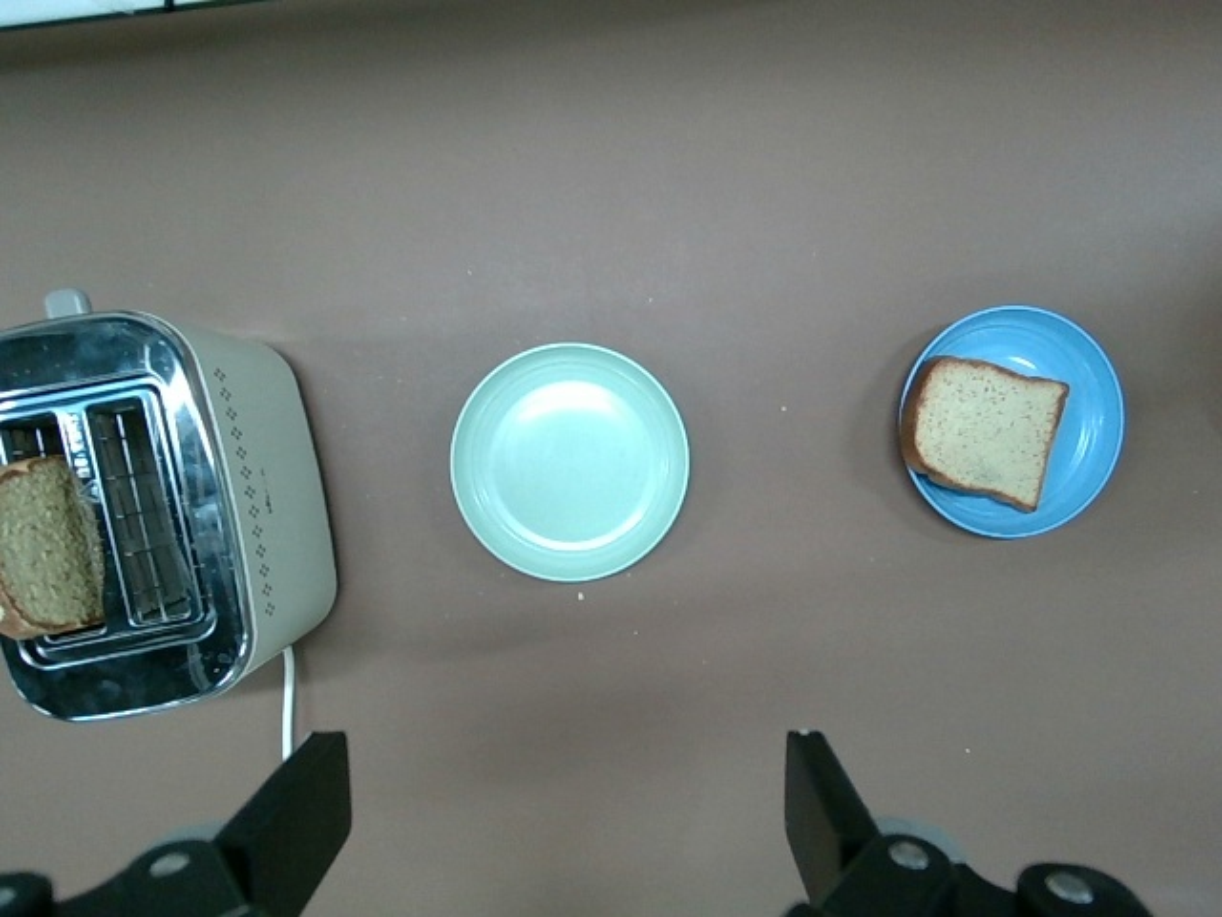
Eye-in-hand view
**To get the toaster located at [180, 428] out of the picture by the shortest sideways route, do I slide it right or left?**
Left

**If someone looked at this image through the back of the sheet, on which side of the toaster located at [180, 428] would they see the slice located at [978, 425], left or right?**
Left

